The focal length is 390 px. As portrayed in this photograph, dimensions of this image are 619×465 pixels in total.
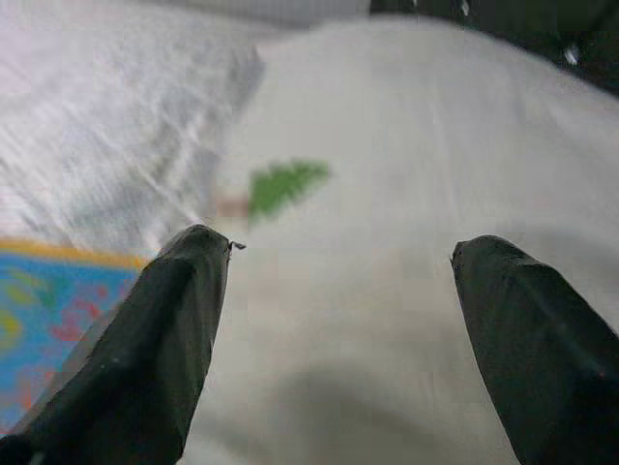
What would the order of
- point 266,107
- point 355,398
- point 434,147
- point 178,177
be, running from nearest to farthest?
point 355,398 < point 434,147 < point 266,107 < point 178,177

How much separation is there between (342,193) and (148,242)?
0.213m

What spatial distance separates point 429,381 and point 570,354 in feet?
0.219

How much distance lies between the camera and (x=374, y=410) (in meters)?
0.122

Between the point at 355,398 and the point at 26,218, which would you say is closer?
the point at 355,398

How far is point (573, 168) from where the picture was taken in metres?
0.165

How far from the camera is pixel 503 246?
0.090 m

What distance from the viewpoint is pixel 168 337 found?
0.202ft

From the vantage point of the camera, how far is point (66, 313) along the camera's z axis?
0.251 metres

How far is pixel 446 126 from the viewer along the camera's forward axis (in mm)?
193

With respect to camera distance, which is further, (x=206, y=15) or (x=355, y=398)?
(x=206, y=15)

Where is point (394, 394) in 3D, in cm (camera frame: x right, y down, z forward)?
(2.6, 5.1, 12.2)

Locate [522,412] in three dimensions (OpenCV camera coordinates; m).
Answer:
(0.039, 0.033, 0.072)

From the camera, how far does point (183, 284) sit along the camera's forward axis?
0.069 meters

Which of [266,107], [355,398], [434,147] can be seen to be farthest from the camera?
[266,107]

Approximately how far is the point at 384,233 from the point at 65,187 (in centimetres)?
33.0

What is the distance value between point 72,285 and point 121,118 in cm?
29.9

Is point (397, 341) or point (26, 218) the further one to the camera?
point (26, 218)

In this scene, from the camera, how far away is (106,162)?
40.9 centimetres

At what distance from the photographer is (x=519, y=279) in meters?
0.074

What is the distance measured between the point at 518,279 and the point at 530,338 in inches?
0.44

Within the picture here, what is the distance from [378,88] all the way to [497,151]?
88 millimetres

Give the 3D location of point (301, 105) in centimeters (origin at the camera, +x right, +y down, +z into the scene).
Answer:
(-0.5, -7.7, 24.7)
